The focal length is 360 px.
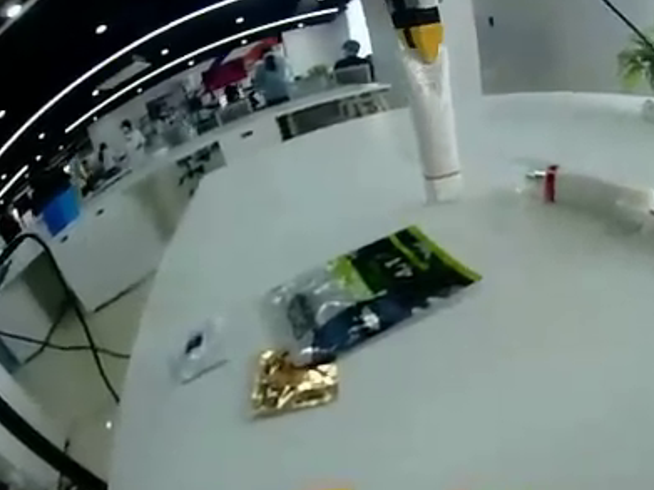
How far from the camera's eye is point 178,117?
449.9 cm

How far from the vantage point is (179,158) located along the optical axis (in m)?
2.327

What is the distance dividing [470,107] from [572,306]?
0.866 metres

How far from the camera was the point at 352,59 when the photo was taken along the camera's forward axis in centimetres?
360.2

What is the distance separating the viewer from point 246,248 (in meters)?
0.448

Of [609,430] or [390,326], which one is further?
[390,326]

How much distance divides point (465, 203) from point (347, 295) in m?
0.191

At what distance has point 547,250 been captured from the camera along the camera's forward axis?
0.272m

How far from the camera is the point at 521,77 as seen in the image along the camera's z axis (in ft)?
8.804

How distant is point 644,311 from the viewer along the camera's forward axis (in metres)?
0.178

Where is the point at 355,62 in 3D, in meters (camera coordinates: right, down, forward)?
(0.201, -2.058, 3.590)

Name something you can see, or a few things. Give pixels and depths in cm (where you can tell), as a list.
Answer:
- small gold packet (293, 382): 22.9 cm
- tall white tube (435, 131): 35.9 cm
- red band (551, 186)
- round white table (552, 398): 15.6 cm

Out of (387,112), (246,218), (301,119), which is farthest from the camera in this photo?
(301,119)

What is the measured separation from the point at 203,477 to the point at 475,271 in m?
0.259

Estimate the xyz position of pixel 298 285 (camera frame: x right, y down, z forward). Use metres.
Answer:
(-0.027, 0.037, 0.329)

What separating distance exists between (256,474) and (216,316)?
0.184m

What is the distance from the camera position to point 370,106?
2616mm

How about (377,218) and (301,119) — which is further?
(301,119)
